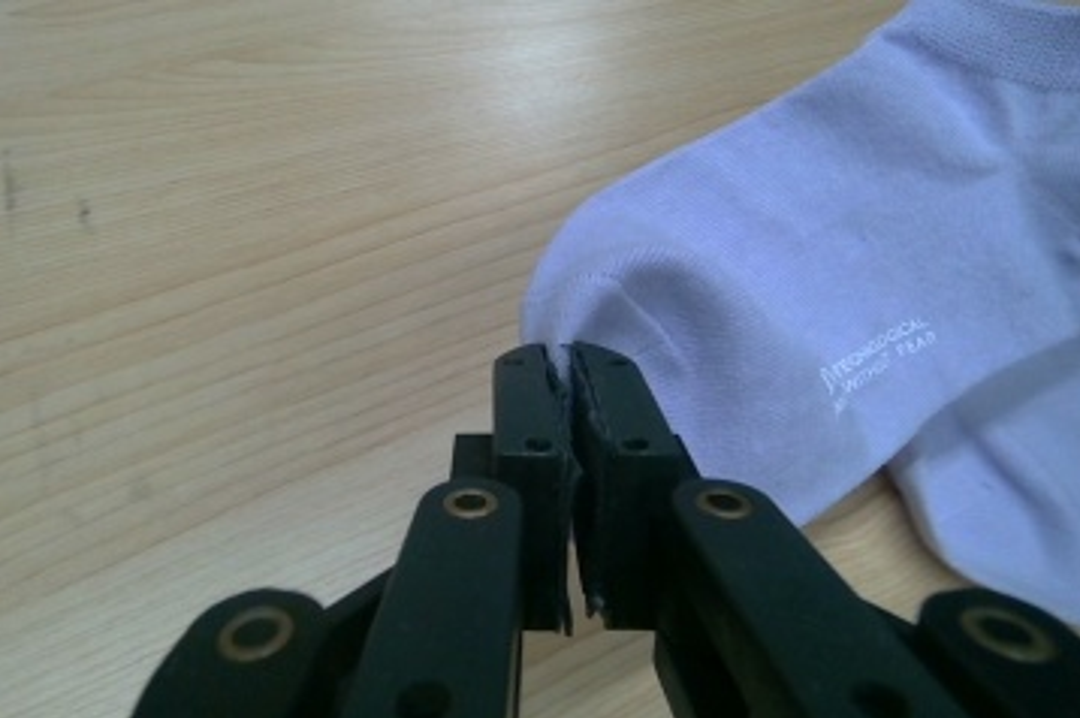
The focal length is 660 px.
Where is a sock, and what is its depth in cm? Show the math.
Location: (870, 245)
Endpoints: (775, 99), (970, 386)
Apparent size = √((970 - 775)² + (386 - 99)²) = 347 px
Actual size ≈ 7.4 cm
Depth = focal length × actual size / apparent size = 660 × 7.4 / 347 = 14.1 cm
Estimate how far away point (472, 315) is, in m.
0.202
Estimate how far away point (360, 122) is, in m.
0.243
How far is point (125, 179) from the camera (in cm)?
21.8
